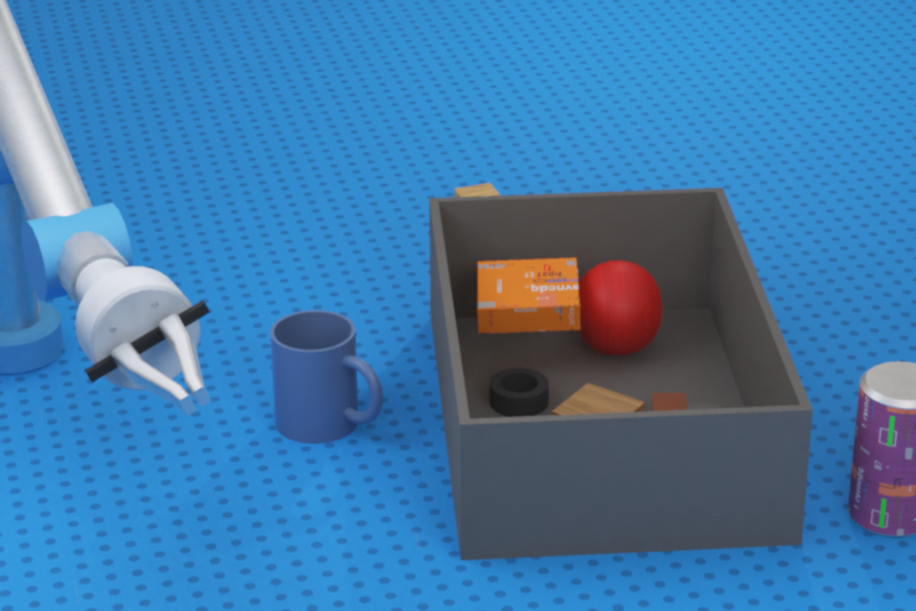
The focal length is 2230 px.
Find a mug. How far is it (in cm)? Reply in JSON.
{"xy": [319, 377], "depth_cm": 180.1}
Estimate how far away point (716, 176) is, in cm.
227.7
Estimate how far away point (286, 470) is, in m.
1.80
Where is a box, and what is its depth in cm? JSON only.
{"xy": [528, 295], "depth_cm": 188.4}
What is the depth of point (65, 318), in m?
2.02
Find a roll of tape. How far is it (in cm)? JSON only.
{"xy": [518, 392], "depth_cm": 185.7}
